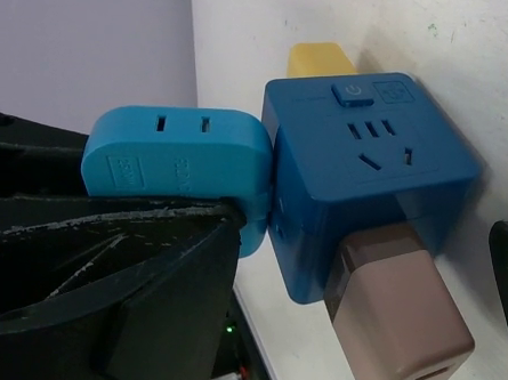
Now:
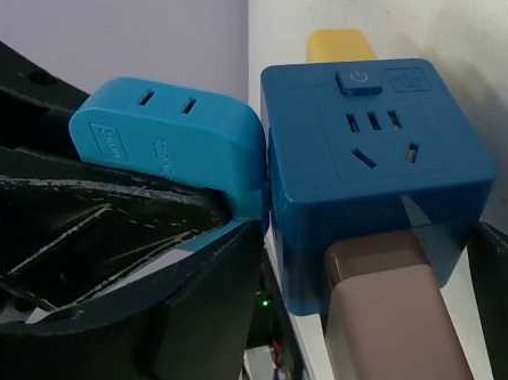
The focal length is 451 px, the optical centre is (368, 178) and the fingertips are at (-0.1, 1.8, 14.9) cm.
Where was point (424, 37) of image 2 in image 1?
[363, 64]
